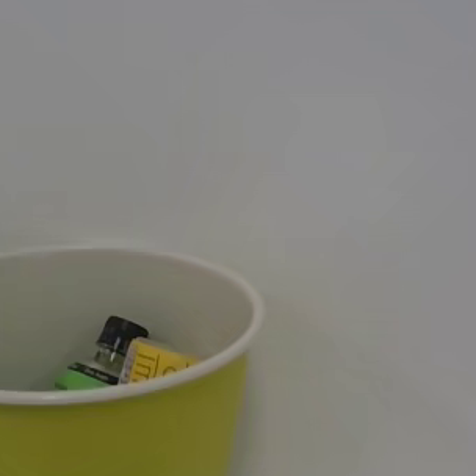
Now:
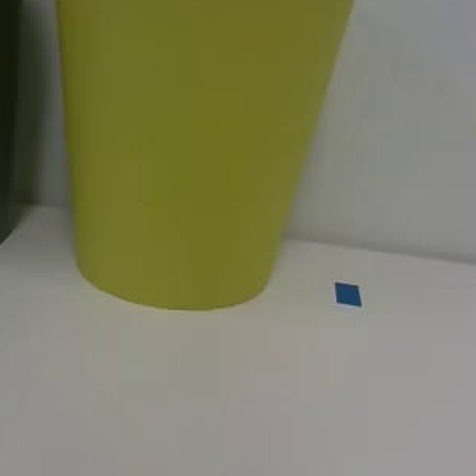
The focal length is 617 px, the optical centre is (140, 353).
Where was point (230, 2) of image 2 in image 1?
[60, 459]
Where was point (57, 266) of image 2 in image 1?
out of view
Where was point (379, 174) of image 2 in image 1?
[331, 466]
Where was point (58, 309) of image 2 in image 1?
out of view
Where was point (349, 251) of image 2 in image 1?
out of view
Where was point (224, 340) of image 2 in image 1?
out of view
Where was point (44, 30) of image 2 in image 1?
out of view
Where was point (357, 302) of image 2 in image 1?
out of view
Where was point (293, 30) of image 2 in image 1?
[150, 464]
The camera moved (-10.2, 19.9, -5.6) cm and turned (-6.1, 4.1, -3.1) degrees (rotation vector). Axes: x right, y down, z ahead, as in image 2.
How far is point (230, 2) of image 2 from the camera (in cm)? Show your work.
In image 1: (60, 459)
Lens distortion: small
Without the rotation = (60, 459) rotated by (6.1, -4.1, 3.1) degrees = (12, 388)
Shift in y = 388 - 2 = 386 px
Pixels from centre = 388 - 353 = 35 px
Depth = (focal length * move down - pixels from centre * move ahead) / shift = (617 * 19.9 - 35 * (-5.6)) / 386 = (12278.3 - (-196)) / 386 = 12474.3 / 386 = 32.3 cm
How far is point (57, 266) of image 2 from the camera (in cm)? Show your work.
In image 1: out of view, so can't triangulate
Estimated depth ≈ 48.4 cm
